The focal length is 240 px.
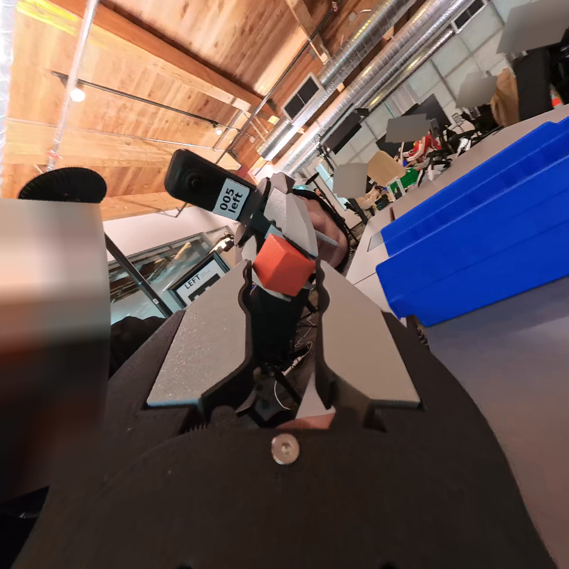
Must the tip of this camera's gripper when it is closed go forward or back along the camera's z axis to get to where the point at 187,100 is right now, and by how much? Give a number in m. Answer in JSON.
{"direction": "forward", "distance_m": 3.204}

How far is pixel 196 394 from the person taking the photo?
63 millimetres

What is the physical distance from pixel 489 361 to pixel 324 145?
1.631 m

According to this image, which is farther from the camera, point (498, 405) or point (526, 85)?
point (526, 85)

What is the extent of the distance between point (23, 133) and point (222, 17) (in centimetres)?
241.2

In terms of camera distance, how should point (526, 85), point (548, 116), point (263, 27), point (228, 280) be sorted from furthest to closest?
point (263, 27)
point (526, 85)
point (548, 116)
point (228, 280)

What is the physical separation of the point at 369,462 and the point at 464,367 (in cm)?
22.2

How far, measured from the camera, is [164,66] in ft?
7.633

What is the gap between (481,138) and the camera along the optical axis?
1.329m

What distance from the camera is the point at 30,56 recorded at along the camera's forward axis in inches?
74.11

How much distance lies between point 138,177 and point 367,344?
492.8 centimetres

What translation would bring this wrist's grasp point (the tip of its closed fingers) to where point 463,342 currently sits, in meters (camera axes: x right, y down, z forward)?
(0.178, 0.072, 0.084)

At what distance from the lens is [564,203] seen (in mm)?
197

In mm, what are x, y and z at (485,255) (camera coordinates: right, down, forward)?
(196, -28, 233)

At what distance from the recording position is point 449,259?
0.244 meters

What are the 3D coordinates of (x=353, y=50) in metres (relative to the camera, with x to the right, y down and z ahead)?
(1.030, -3.477, 3.553)

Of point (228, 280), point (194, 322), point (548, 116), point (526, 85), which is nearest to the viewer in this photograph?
point (194, 322)

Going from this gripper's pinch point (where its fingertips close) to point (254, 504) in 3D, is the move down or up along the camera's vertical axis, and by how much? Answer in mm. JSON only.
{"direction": "down", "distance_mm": 54}

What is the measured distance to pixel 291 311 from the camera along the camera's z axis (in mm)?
372

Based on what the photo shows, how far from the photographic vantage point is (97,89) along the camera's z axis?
2.445 m

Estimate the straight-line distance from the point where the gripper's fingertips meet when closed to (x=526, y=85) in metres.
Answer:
2.385

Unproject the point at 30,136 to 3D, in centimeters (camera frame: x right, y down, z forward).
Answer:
(-239.6, -139.8, 225.4)

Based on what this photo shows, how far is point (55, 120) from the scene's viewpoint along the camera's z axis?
7.888ft

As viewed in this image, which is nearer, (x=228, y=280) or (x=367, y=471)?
(x=367, y=471)

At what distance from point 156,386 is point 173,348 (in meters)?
0.013

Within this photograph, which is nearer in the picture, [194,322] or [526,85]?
[194,322]

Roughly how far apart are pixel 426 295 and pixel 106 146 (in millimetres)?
3886
